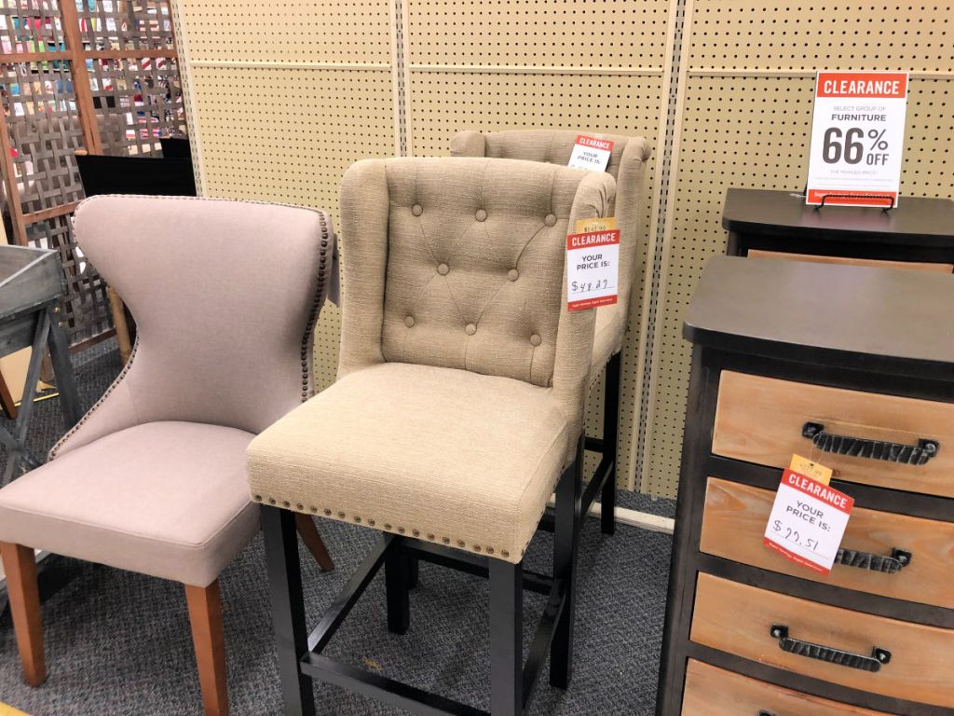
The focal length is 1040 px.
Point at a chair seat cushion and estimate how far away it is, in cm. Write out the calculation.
Position in the image: (420, 458)
Edges: (248, 451), (560, 461)
Size in the image = √((560 − 248)² + (461 − 451)²) = 312 px
Physical size ≈ 50.2 cm
Distance = focal length × physical size / size in the image = 1040 × 50.2 / 312 = 167.3 cm
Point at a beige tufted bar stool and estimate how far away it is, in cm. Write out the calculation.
Position in the image: (628, 270)
Edges: (565, 130), (610, 533)
Size in the image = √((610 − 565)² + (533 − 130)²) = 406 px
Physical size ≈ 91.3 cm
Distance = focal length × physical size / size in the image = 1040 × 91.3 / 406 = 233.9 cm
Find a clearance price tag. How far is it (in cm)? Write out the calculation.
Position in the image: (857, 138)
Edges: (847, 205), (866, 72)
Size in the image = √((866 − 847)² + (205 − 72)²) = 134 px
Physical size ≈ 27.1 cm
Distance = focal length × physical size / size in the image = 1040 × 27.1 / 134 = 210.3 cm
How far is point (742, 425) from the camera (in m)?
1.500
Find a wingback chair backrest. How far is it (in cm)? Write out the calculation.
Position in the image: (467, 268)
Edges: (343, 225), (592, 312)
Size in the image = √((592 − 343)² + (312 − 225)²) = 264 px
Physical size ≈ 47.9 cm
Distance = focal length × physical size / size in the image = 1040 × 47.9 / 264 = 188.7 cm
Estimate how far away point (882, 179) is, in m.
2.094
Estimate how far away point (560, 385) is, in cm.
181.9
